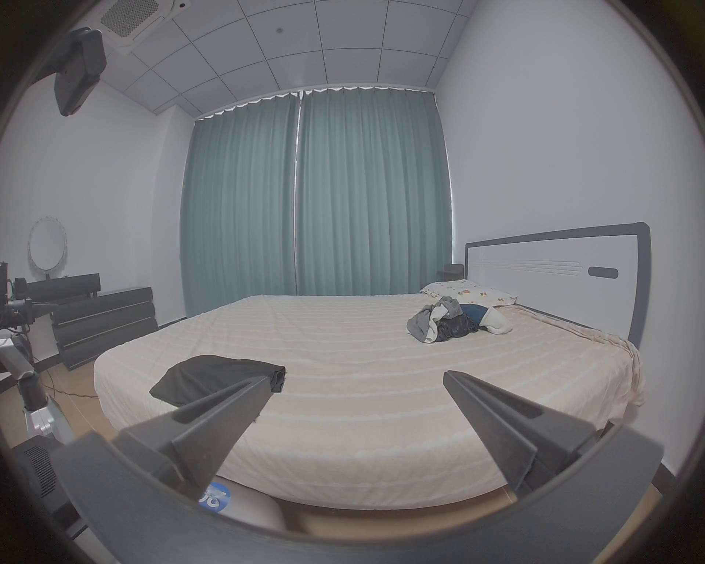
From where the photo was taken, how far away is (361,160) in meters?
1.82

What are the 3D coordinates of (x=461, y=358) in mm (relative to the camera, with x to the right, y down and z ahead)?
(338, 235, 515)

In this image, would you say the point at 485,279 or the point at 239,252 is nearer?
the point at 485,279

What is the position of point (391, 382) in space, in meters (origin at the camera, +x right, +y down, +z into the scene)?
(0.099, 0.250, 0.438)

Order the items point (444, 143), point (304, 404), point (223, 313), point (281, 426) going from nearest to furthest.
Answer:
point (281, 426)
point (304, 404)
point (223, 313)
point (444, 143)

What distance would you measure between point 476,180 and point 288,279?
205.3 centimetres

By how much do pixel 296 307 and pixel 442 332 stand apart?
93.4 cm

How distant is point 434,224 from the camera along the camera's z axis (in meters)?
1.91

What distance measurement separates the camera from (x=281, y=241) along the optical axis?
1.93 m

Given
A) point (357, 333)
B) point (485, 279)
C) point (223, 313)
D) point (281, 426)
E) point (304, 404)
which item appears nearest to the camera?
point (281, 426)

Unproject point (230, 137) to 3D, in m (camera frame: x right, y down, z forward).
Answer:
(-1.544, -1.837, 1.772)

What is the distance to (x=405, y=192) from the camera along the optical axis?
1.86 m

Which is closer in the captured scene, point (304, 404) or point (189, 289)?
point (304, 404)

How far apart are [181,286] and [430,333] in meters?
2.79

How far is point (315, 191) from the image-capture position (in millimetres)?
1865

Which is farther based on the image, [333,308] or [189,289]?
[189,289]

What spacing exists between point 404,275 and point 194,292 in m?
2.57

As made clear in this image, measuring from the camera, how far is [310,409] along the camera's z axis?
34.7 centimetres

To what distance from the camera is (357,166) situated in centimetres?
182.7

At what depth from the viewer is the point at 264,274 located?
197.8 centimetres

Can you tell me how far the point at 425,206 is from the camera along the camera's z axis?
6.167 feet

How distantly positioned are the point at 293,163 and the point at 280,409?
7.246ft

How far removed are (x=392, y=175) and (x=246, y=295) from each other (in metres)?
2.08
